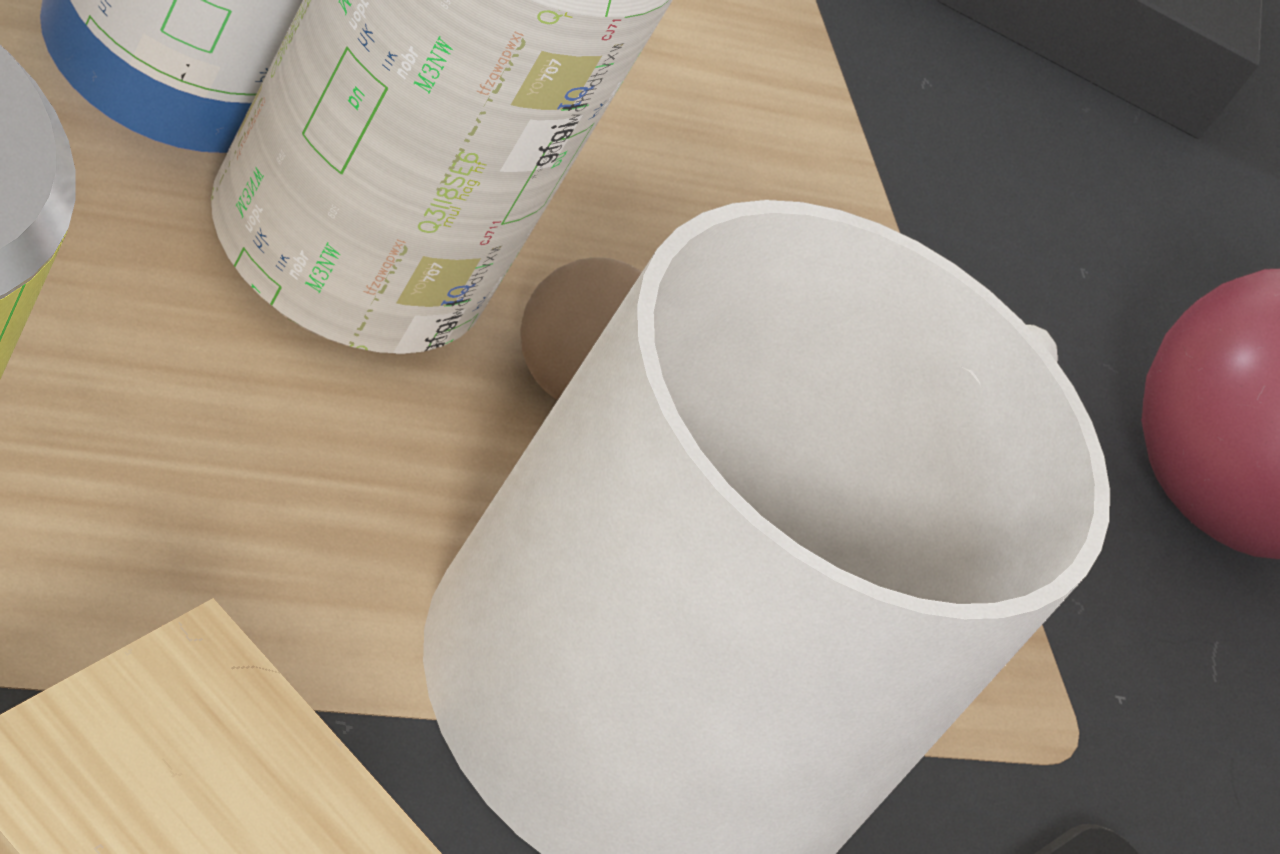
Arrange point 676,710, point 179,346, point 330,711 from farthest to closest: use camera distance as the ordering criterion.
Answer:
point 179,346 → point 330,711 → point 676,710

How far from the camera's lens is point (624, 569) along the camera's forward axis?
48.3 cm

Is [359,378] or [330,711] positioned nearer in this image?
[330,711]

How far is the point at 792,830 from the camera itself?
51.3 centimetres

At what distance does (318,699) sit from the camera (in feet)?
1.713

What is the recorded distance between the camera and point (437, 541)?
560 mm

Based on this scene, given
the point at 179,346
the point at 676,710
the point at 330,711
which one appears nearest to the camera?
the point at 676,710

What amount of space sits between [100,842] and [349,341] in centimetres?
17.6

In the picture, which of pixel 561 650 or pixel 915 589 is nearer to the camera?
pixel 561 650

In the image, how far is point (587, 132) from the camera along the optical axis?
553 millimetres

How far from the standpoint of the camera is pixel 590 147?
0.658 metres

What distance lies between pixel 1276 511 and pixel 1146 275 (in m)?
0.109

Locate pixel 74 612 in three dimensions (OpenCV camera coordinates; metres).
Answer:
(-0.099, 0.032, 0.510)

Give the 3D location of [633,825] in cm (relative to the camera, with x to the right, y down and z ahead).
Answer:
(-0.1, 6.9, 51.0)

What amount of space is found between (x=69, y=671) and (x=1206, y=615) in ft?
0.877

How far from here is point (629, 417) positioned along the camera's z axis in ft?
1.567

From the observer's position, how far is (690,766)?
0.497 meters

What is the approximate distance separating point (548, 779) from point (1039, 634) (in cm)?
14.8

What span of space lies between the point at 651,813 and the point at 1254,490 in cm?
18.7

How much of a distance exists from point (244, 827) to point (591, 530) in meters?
0.088

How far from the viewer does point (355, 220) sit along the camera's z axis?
0.552 metres

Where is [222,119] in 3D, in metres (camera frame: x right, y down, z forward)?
(-0.085, -0.062, 0.594)
